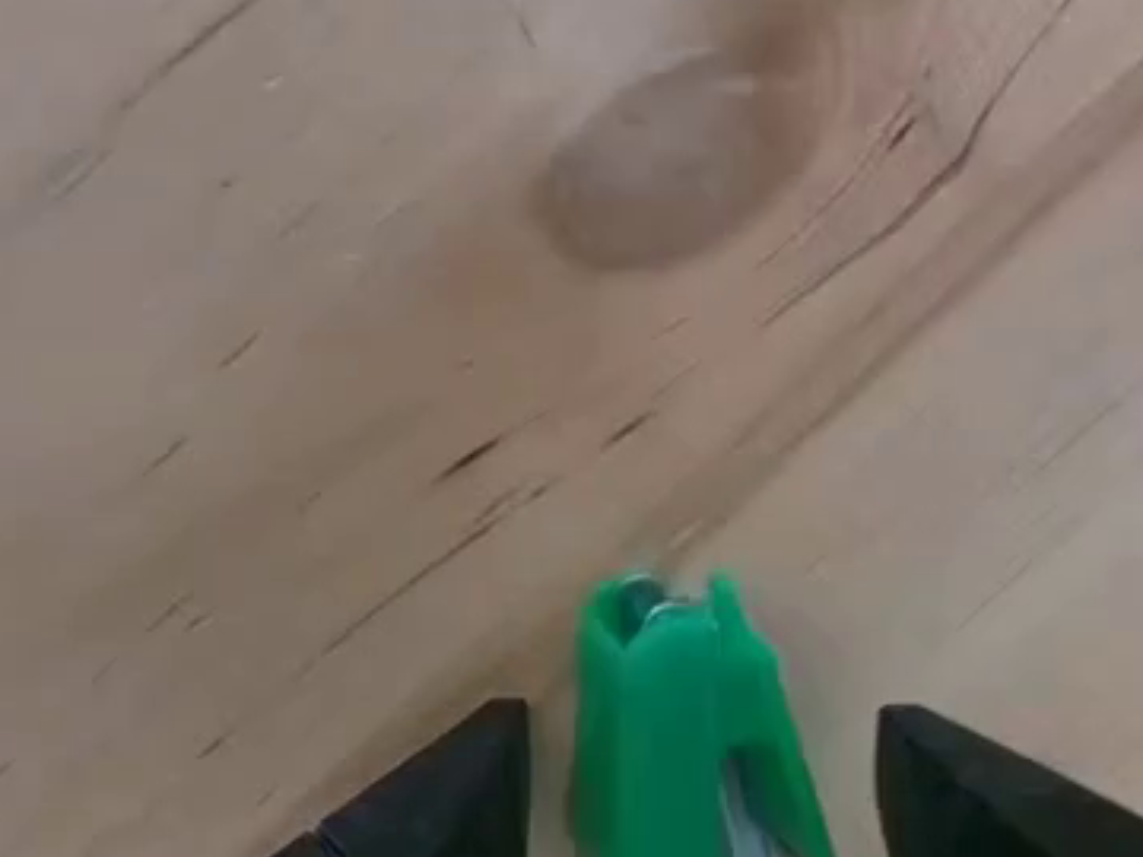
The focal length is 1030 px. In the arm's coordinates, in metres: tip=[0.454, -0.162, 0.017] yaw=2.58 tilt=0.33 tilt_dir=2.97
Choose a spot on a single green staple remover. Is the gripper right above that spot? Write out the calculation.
Single green staple remover: at (684, 776)
Spot straight below the gripper: (703, 757)
Offset right in the picture: about -0.005 m
Offset up in the picture: about 0.002 m
Picture right, in the arm's axes = (cos(yaw), sin(yaw)) = (cos(2.58), sin(2.58)) = (-0.846, 0.533)
Picture up, in the arm's axes = (-sin(yaw), cos(yaw)) = (-0.533, -0.846)
Move = offset right * picture right + offset up * picture up = -0.005 * (-0.846, 0.533) + 0.002 * (-0.533, -0.846) = (0.003, -0.004) m
Target = tip + move = (0.454, -0.162) + (0.003, -0.004) = (0.457, -0.166) m
Distance to move = sqrt(0.003^2 + (-0.004)^2) = 0.005 m
Lined up (within 0.02 m)? 0.005 < 0.02, so yes
